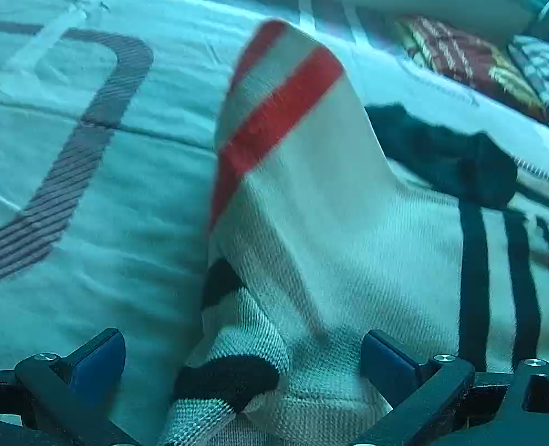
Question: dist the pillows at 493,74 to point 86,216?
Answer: Approx. 144.1 centimetres.

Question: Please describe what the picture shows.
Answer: A pale knitted garment with red and black stripes is bunched up on a patterned sheet between the gripper's fingers, with cushions in the background.

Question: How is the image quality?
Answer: The image has a strong blue-green tint and looks a little soft.

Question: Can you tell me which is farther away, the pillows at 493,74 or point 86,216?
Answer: The pillows at 493,74.

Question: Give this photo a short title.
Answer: Striped knit garment on a bed

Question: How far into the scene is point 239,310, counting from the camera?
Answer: Approx. 14.0 centimetres.

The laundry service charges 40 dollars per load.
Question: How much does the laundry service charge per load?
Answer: It charges 40 dollars per load.

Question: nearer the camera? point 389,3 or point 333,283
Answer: Point 333,283.

